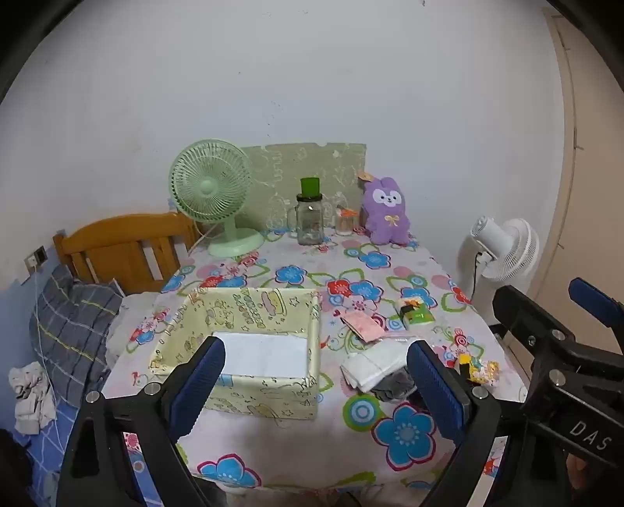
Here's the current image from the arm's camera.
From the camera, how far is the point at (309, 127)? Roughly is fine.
25 in.

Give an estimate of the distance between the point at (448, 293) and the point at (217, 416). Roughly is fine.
19 in.

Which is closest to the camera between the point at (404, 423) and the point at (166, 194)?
The point at (404, 423).

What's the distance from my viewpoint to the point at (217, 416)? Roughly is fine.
10 in.

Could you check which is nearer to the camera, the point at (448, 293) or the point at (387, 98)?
The point at (448, 293).

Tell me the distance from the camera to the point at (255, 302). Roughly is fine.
14 in.

